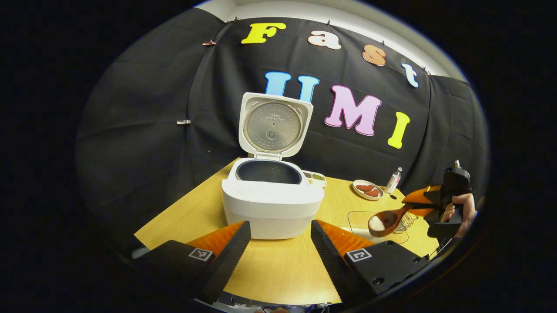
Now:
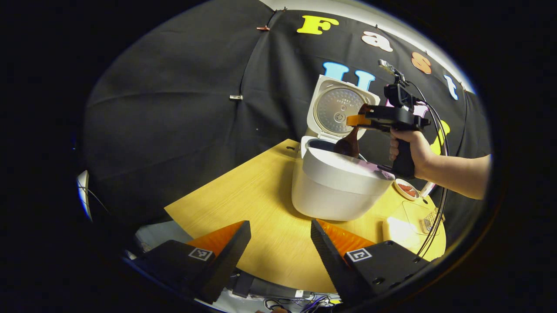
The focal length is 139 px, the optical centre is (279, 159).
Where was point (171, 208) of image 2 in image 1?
[138, 234]
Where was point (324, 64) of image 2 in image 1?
[266, 75]
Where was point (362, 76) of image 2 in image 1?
[305, 81]
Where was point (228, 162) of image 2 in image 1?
[188, 185]
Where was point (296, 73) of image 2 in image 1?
[238, 89]
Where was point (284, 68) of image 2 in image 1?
[226, 86]
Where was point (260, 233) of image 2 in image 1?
hidden
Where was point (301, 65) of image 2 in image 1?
[242, 80]
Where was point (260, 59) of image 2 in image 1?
[204, 79]
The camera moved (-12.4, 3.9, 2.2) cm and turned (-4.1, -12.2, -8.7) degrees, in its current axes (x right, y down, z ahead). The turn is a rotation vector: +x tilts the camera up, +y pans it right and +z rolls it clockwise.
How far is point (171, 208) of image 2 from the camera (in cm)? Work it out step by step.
Same point in image 1: (138, 234)
Lens distortion: too large to triangulate
Estimated depth ≈ 23.8 cm
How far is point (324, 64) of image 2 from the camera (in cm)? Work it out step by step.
Same point in image 1: (266, 75)
Lens distortion: too large to triangulate
Estimated depth ≈ 63.9 cm
